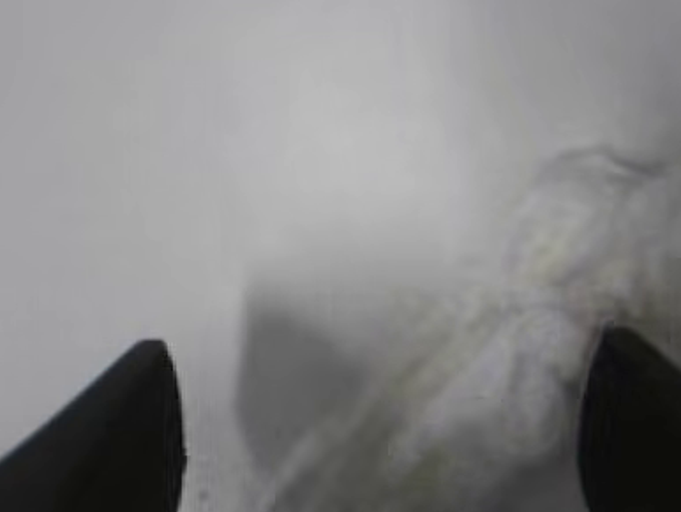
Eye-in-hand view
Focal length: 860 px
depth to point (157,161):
13.2 cm
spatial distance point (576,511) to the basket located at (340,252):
Not in frame
